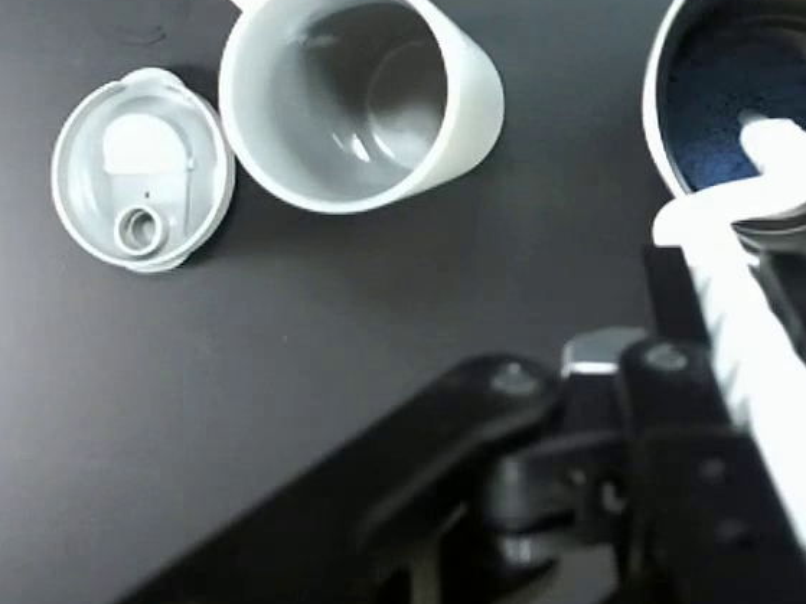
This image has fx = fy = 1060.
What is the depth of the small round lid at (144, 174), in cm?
52.1
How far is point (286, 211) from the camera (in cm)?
50.0
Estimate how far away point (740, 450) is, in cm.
10.2
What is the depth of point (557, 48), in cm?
47.7
